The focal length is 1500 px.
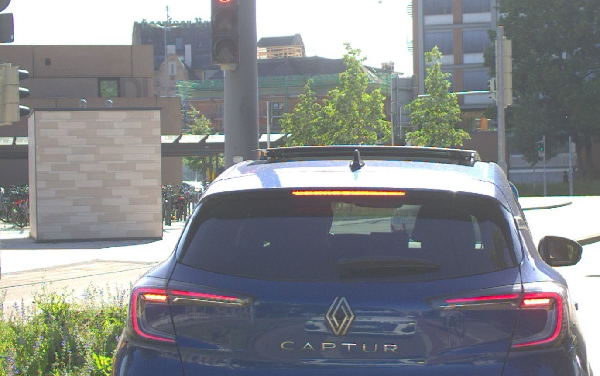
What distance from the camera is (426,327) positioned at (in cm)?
491

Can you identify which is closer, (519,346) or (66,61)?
(519,346)

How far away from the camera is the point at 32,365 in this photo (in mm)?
9346

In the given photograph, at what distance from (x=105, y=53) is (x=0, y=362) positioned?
62.3 metres

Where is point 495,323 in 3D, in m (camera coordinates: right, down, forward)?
(0.65, 0.45, 4.99)

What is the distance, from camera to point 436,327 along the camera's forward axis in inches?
192

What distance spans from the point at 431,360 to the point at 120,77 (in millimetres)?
66504

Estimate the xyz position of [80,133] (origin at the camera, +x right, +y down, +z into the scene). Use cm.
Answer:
(-472, -117, 3239)

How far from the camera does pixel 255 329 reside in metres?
4.97

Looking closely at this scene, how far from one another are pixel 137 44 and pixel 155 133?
3838 centimetres

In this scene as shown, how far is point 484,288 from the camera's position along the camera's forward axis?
198 inches

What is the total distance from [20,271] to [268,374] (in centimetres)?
1902

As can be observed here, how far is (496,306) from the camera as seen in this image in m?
4.98

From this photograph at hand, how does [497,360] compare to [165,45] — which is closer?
[497,360]

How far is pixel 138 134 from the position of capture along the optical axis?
32.7 meters

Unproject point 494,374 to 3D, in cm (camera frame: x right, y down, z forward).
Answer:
(64, 61, 490)

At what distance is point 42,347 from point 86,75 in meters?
61.4

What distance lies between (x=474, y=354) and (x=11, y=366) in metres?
4.98

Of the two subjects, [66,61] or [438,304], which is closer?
[438,304]

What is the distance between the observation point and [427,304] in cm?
496

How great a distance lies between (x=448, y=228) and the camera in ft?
17.1
